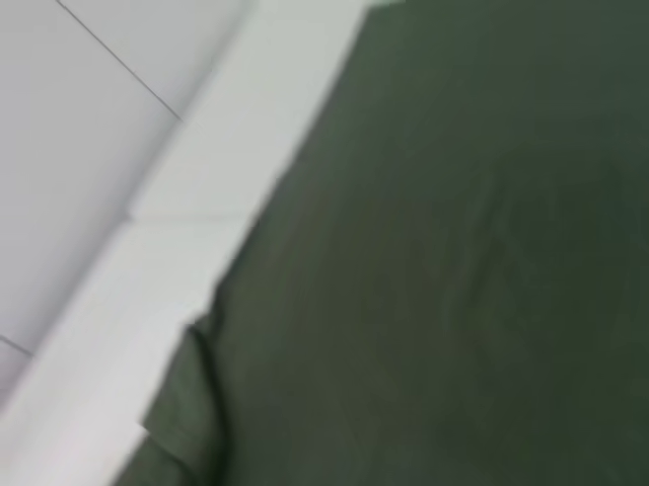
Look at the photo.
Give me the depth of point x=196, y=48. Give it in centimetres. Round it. That's 98 centimetres.
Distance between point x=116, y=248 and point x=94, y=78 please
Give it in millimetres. 244 millimetres or so.
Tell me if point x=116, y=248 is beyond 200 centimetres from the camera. no
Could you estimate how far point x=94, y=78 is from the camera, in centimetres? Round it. About 87 centimetres.
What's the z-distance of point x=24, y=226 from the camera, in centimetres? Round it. I'd estimate 82 centimetres.
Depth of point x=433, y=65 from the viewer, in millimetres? Roughly 618 millimetres from the viewpoint.
